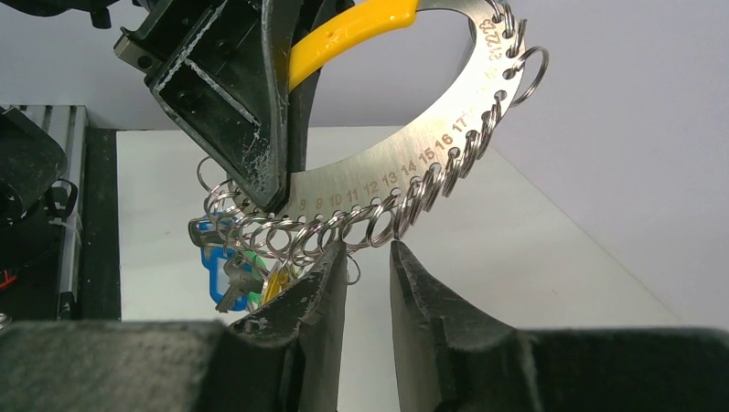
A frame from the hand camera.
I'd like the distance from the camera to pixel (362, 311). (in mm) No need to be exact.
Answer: 450mm
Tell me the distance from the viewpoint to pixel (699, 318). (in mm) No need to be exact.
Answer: 544mm
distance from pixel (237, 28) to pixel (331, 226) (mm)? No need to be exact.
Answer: 104mm
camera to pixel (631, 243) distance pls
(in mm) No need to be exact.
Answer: 613mm
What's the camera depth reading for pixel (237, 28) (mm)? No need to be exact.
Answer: 178mm
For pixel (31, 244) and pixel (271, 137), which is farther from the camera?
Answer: Pixel (31, 244)
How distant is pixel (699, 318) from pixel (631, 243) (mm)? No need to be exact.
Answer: 131mm
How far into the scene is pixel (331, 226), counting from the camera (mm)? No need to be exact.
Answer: 147mm
